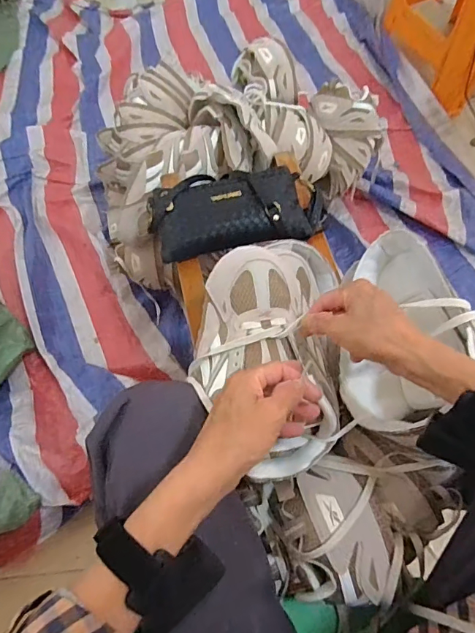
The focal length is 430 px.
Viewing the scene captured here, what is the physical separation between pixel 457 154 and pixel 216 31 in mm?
839

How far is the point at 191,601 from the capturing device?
1.022 feet

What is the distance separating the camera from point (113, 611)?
248 mm

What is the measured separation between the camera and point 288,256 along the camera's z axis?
0.502 metres

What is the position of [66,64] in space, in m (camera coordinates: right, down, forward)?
(-0.519, -0.762, 1.316)

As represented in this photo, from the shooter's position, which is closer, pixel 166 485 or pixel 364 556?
pixel 166 485

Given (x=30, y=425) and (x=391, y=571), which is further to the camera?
(x=30, y=425)

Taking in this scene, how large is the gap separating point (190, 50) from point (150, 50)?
0.123 m

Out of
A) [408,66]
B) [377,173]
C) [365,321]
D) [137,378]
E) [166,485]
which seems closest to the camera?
[166,485]

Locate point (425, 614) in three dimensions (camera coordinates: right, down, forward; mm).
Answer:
(168, 266, 389)

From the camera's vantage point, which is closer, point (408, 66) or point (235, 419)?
point (235, 419)

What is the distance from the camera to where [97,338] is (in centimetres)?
91.2

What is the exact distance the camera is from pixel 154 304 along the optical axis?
928 millimetres

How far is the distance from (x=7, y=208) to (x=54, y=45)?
0.663 meters

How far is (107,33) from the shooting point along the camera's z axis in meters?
1.352

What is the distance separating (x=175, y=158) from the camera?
0.739 m

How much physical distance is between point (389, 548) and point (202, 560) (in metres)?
0.189

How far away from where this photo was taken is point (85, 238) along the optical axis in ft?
3.305

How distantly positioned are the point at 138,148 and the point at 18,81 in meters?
0.798

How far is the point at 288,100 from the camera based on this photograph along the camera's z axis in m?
0.840

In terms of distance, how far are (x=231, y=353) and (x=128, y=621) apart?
0.238 metres

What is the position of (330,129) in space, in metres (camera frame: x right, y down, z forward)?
(0.179, -0.359, 0.837)

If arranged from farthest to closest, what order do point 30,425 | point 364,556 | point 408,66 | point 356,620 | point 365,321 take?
point 408,66
point 30,425
point 356,620
point 364,556
point 365,321
